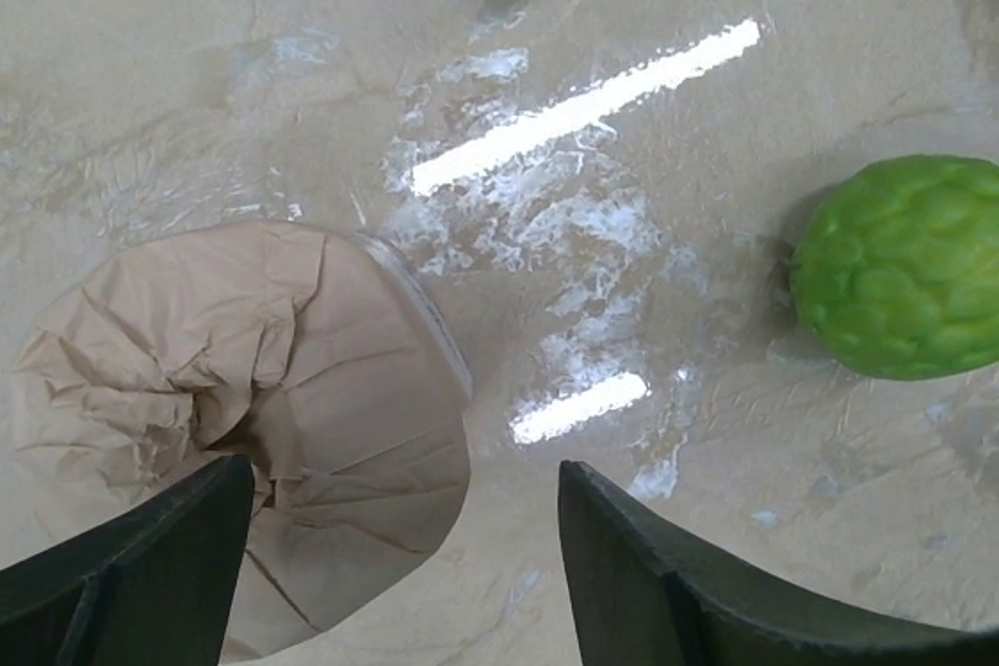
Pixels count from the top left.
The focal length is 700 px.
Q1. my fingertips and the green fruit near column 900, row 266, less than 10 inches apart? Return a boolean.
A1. true

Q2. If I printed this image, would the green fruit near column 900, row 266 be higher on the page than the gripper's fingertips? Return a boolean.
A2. true

